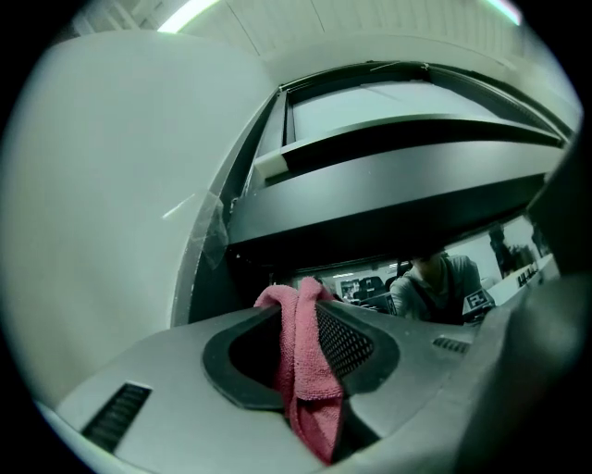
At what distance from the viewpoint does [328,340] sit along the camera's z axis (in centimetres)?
7.7

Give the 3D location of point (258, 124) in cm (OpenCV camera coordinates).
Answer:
(-8.0, -22.7, 23.4)

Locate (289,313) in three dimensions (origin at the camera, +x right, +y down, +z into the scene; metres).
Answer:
(-0.006, 0.055, 0.092)

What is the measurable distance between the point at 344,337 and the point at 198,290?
10.6 cm

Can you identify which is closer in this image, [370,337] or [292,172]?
[370,337]

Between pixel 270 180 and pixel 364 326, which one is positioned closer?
pixel 364 326

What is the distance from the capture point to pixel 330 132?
0.407ft

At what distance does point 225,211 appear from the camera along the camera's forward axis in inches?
5.17

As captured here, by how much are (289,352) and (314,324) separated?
1.06 inches

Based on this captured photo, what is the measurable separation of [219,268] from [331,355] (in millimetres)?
111

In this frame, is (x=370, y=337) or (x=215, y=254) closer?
(x=370, y=337)

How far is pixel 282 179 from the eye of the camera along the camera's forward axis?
0.500 feet

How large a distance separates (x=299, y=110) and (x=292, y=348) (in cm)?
71.1

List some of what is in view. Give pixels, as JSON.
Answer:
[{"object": "cloth", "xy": [309, 370]}]

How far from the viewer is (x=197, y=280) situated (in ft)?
0.30

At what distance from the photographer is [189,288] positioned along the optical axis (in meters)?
0.09

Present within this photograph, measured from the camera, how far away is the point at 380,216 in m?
0.09

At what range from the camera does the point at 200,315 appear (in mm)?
85
